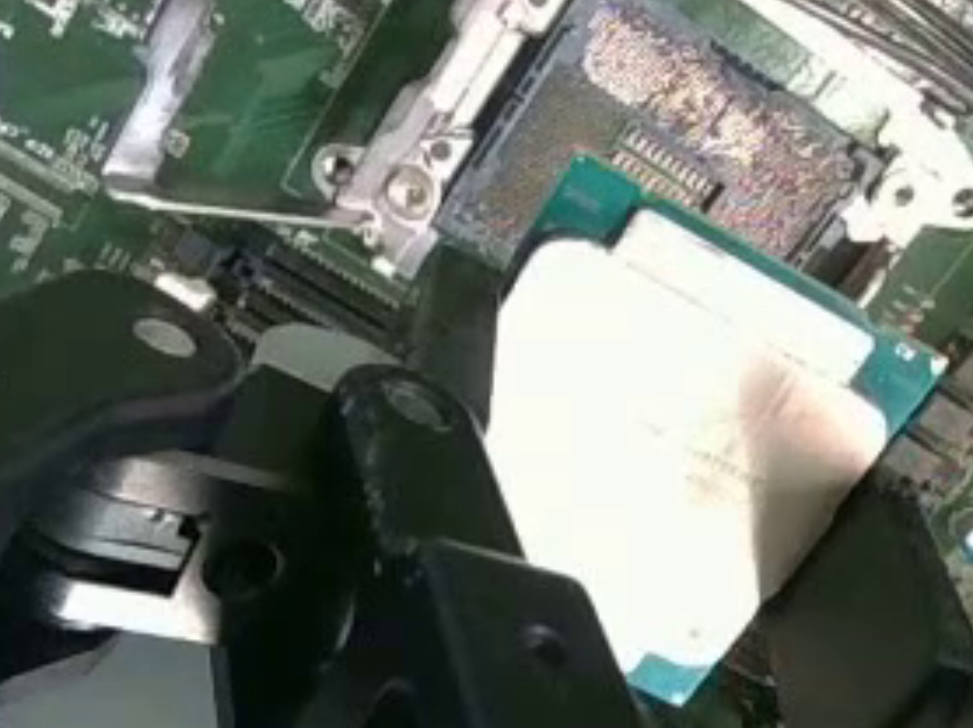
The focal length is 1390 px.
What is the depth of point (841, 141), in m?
0.236
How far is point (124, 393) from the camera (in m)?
0.097
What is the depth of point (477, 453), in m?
0.111
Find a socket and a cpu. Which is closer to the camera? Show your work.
Socket: pixel (677, 106), depth ≈ 23.2 cm
Cpu: pixel (677, 456), depth ≈ 14.4 cm
Compare the depths: 14.4 < 23.2
Answer: cpu
